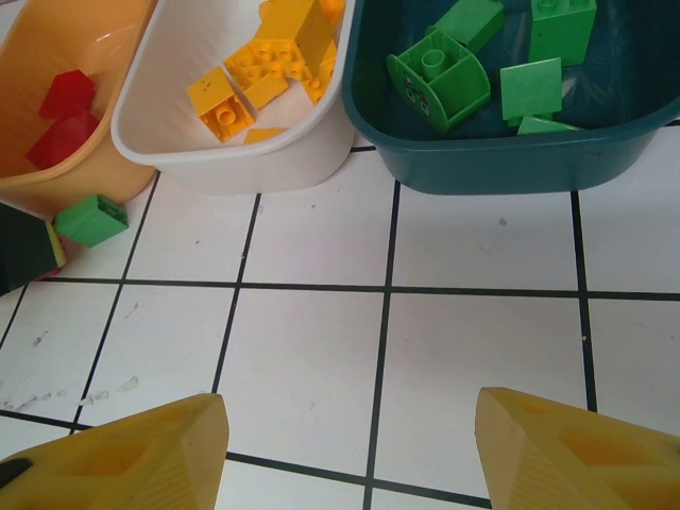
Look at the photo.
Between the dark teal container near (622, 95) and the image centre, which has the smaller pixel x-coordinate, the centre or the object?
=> The centre
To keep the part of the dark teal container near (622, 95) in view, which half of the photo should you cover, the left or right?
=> Left
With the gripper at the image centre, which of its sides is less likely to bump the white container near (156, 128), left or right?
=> Right
